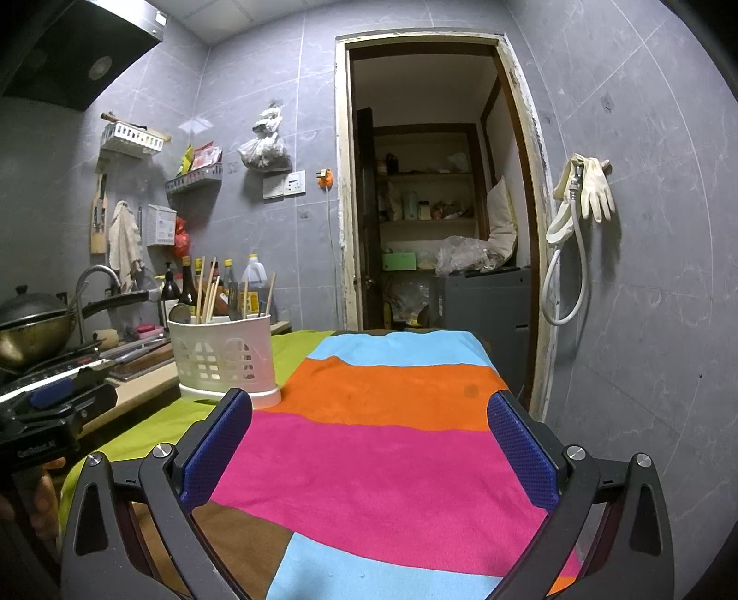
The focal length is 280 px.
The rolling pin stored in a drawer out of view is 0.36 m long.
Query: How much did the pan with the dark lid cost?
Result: I can't tell its price from the photo.
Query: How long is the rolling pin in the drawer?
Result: 0.36 m
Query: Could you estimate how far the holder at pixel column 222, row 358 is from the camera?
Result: 356 mm
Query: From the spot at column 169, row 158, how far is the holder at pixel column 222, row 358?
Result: 1128 mm
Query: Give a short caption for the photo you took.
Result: Kitchen with a colorful striped cloth
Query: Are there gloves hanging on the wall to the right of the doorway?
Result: Yes, pale gloves are hanging there.
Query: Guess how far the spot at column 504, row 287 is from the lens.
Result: 1231 mm
